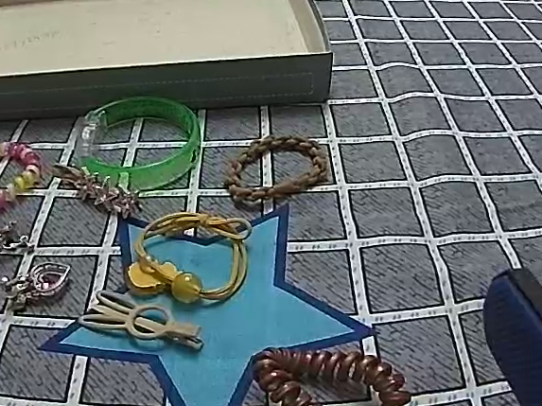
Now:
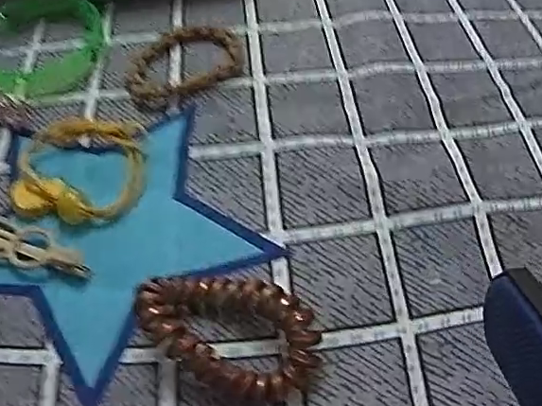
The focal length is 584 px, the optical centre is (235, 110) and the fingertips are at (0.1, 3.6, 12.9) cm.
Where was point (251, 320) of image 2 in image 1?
[347, 386]
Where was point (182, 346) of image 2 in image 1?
[296, 404]
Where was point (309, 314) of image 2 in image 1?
[400, 378]
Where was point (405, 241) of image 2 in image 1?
[470, 323]
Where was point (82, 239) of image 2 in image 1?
[194, 316]
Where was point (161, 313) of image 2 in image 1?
[278, 376]
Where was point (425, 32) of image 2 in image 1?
[480, 147]
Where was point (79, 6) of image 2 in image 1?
[177, 110]
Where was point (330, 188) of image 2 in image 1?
[408, 280]
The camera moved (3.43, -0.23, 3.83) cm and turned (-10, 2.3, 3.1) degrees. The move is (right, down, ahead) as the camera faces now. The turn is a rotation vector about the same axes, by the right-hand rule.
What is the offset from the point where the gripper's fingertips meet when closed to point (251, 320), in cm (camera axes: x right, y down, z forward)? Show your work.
In image 1: (347, 386)
Lens distortion: too large to triangulate
Estimated depth ≈ 18.5 cm
Right of the camera ≈ 0.5 cm
Down from the camera ≈ 7.0 cm
From the fingertips = (right, down, depth) − fingertips = (0.5, 7.0, 18.5) − (0.1, 3.6, 12.9) = (0.4, 3.4, 5.6) cm
Between the fingers? no
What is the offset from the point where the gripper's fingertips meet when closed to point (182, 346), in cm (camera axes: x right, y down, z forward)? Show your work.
In image 1: (296, 404)
Lens distortion: too large to triangulate
Estimated depth ≈ 16.0 cm
Right of the camera ≈ -1.6 cm
Down from the camera ≈ 6.9 cm
From the fingertips = (right, down, depth) − fingertips = (-1.6, 6.9, 16.0) − (0.1, 3.6, 12.9) = (-1.7, 3.3, 3.1) cm
Between the fingers? no
